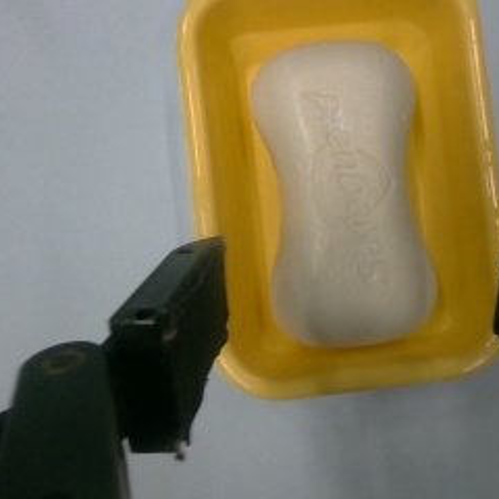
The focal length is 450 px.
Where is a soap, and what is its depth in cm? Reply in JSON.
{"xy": [331, 88], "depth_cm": 12.6}
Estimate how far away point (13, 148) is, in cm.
16.6
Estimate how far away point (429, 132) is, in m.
0.155
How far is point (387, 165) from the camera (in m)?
0.128
